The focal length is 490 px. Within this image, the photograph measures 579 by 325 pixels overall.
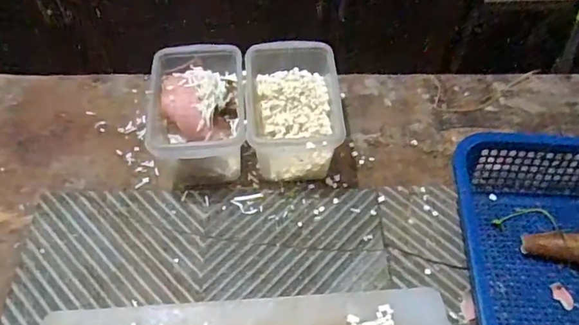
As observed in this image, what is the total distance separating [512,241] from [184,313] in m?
0.36

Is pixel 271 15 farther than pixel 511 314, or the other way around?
pixel 271 15

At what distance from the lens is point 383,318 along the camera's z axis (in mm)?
483

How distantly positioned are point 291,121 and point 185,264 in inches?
8.11

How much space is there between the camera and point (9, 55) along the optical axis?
1235 mm

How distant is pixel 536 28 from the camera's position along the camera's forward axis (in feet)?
4.12

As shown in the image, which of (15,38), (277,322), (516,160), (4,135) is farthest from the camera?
(15,38)

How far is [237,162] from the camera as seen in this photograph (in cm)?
58.0

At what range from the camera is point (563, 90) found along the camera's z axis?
67.5cm

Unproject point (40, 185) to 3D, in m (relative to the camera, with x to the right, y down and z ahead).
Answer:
(-0.299, 0.028, 0.591)

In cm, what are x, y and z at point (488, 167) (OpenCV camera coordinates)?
(21.9, 0.6, 54.1)

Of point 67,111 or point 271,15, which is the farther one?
point 271,15

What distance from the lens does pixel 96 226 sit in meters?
0.55

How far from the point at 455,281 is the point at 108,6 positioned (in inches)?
43.12

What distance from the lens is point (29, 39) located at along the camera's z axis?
124.2 centimetres

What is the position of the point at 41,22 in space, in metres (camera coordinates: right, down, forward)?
(-0.620, -0.350, 1.231)

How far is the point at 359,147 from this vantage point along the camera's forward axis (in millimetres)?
622

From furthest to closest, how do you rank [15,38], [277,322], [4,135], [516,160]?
[15,38]
[4,135]
[516,160]
[277,322]

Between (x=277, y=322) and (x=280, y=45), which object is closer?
(x=277, y=322)

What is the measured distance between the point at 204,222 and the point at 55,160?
216 mm

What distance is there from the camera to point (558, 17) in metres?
1.21

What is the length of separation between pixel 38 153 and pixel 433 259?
0.49 m

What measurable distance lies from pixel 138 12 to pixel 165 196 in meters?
0.84
